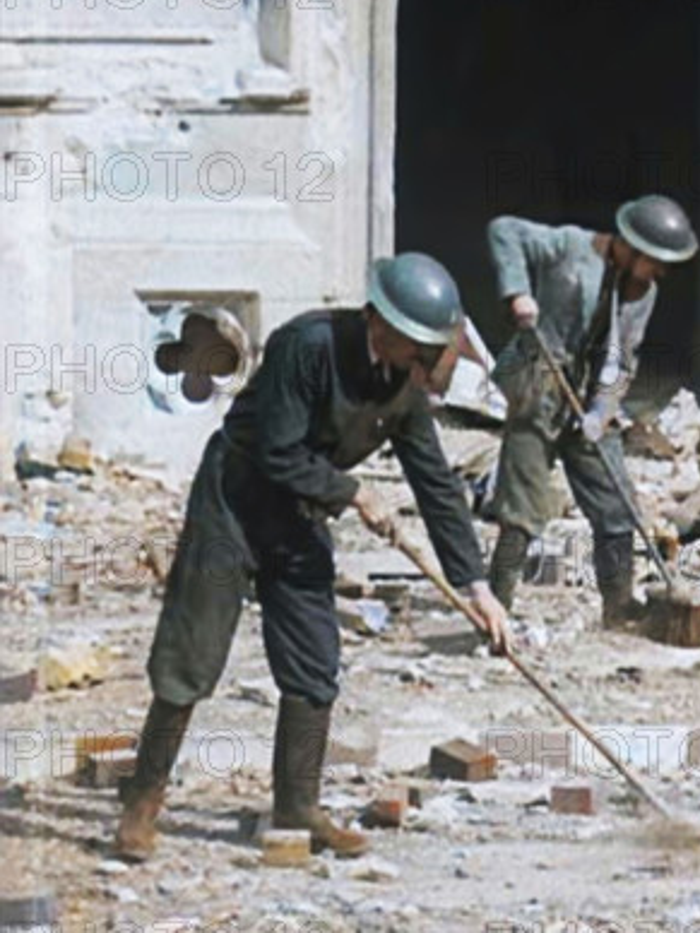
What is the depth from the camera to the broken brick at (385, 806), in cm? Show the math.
Edges: (362, 806), (409, 806)
Actual size across the line of sight ~ 12.3 cm
Size in pixels = 409 - 362 = 47 px
Focal length ~ 3660 px
Distance = focal length * actual size / size in pixels = 3660 * 12.3 / 47 = 957.8 cm
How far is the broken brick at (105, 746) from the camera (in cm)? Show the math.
Edges: (74, 746), (136, 744)
Actual size across the line of sight ~ 17.1 cm
Size in pixels = sqrt((136 - 74)**2 + (746 - 744)**2) = 62 px
Distance = focal length * actual size / size in pixels = 3660 * 17.1 / 62 = 1009.5 cm
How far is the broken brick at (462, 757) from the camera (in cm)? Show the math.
Edges: (428, 757), (497, 763)
Actual size across the line of sight ~ 19.1 cm
Size in pixels = sqrt((497 - 428)**2 + (763 - 757)**2) = 69 px
Distance = focal length * actual size / size in pixels = 3660 * 19.1 / 69 = 1013.1 cm
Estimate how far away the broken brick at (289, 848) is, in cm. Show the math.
Edges: (260, 848), (311, 848)
Actual size across the line of sight ~ 12.9 cm
Size in pixels = 311 - 260 = 51 px
Distance = focal length * actual size / size in pixels = 3660 * 12.9 / 51 = 925.8 cm
